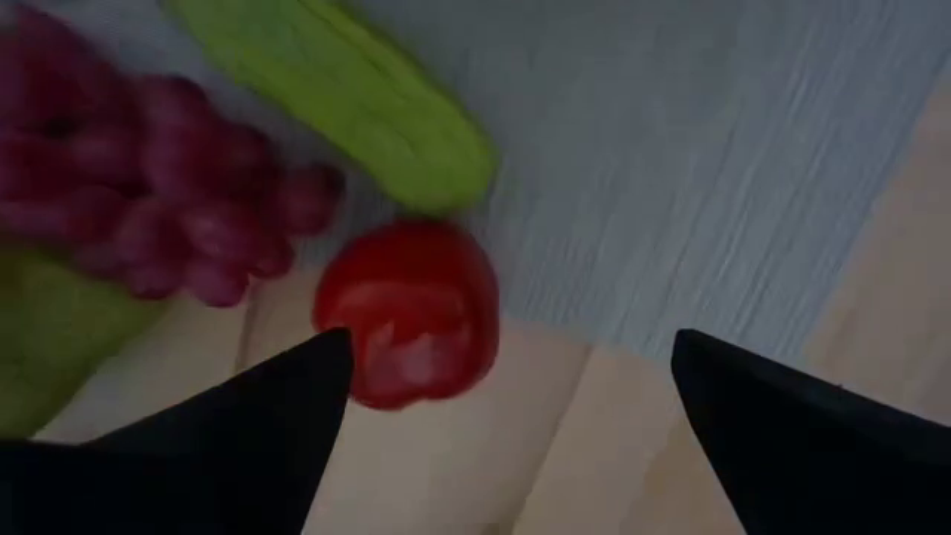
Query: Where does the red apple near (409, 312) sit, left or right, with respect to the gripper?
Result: Looks like left.
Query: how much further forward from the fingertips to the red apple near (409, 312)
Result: About 4 cm.
